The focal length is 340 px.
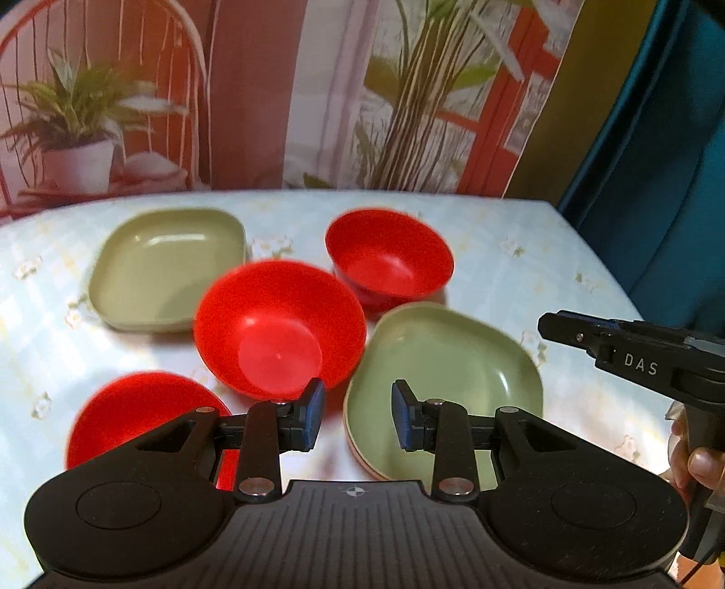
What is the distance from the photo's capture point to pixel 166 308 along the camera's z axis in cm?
24.9

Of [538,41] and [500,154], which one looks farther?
[500,154]

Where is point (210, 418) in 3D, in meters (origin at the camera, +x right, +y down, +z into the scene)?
(-0.039, 0.033, 0.087)

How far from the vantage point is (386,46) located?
320 mm

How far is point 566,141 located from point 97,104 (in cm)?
71.4

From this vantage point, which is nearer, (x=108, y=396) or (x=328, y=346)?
(x=108, y=396)

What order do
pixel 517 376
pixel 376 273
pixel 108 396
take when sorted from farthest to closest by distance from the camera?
1. pixel 376 273
2. pixel 517 376
3. pixel 108 396

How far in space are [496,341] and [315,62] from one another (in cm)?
35.5

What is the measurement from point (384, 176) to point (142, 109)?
0.350 m

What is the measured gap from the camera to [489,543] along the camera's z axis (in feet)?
0.137

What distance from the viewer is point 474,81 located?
0.359 metres

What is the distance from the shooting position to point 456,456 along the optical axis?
6.9 centimetres

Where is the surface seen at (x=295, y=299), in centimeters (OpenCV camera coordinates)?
(-3.9, -0.2, 25.0)

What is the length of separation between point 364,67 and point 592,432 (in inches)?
18.19

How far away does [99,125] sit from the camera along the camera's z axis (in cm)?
31.0

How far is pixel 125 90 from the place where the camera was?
29.0cm

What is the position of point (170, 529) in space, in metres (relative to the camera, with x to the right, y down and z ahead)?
(-0.030, 0.039, 0.043)

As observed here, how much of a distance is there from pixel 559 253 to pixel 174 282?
1.536ft

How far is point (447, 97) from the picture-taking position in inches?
14.90

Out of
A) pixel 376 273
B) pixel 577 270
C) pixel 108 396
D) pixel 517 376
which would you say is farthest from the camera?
pixel 577 270

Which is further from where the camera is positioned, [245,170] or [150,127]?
[245,170]

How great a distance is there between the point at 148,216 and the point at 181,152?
162 millimetres

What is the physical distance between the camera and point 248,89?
1.114 ft
